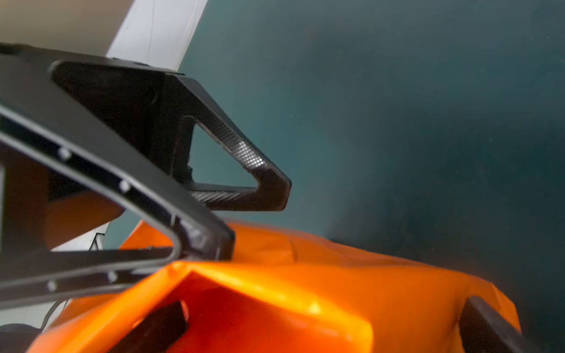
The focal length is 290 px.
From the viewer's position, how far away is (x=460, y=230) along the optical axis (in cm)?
16.9

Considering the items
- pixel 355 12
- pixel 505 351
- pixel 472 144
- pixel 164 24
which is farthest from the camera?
pixel 164 24

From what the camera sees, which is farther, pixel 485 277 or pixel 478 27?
pixel 478 27

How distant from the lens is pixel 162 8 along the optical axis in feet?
2.042

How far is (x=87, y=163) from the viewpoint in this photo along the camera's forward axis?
0.094m

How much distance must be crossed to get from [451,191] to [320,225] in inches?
4.16

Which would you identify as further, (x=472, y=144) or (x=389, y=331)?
(x=472, y=144)

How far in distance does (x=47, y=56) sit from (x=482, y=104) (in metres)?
0.223

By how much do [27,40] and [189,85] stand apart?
0.192ft

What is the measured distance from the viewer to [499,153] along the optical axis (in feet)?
0.533

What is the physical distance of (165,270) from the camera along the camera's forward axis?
0.274 ft

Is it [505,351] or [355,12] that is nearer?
[505,351]

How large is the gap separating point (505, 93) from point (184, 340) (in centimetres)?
20.8

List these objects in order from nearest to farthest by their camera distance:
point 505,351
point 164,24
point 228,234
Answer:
point 505,351
point 228,234
point 164,24

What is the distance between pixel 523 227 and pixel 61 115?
0.676 ft

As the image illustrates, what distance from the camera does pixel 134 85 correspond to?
13.5 centimetres

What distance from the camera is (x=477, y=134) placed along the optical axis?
0.174m

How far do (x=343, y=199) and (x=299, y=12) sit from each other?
25.4 centimetres

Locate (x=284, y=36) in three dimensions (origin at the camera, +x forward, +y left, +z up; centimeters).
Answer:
(37.6, -0.4, 17.5)

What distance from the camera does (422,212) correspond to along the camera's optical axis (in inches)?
7.40

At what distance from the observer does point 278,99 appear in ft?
1.123

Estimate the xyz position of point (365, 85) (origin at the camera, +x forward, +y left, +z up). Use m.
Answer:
(0.251, -0.076, 0.077)

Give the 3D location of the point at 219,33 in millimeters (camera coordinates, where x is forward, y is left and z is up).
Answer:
(544, 115, 253)
